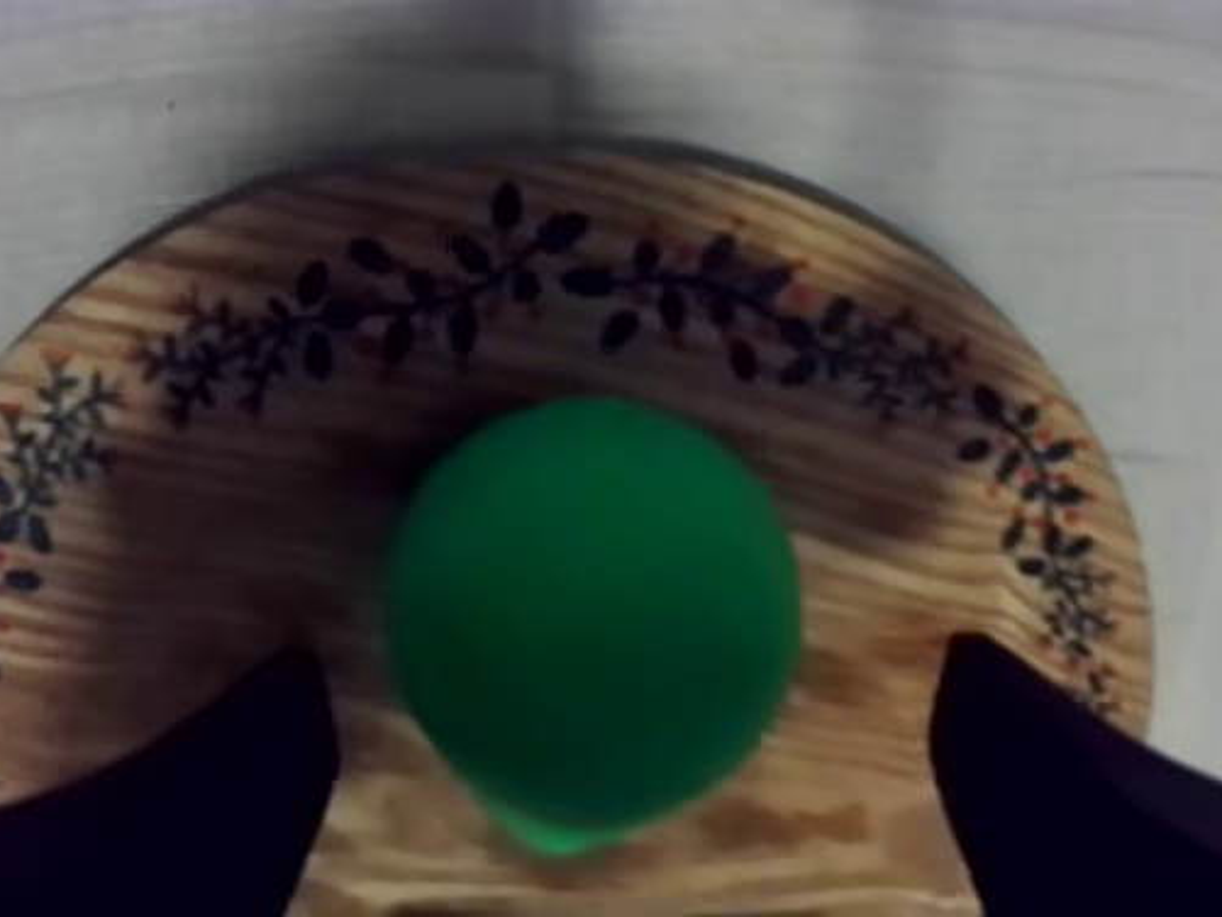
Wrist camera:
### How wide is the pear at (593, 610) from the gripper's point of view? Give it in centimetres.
6.1 centimetres.

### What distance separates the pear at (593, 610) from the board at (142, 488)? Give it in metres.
0.084 metres.

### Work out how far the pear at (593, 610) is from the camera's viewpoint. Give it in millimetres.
123 millimetres.

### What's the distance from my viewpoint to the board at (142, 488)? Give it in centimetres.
14.4 centimetres.

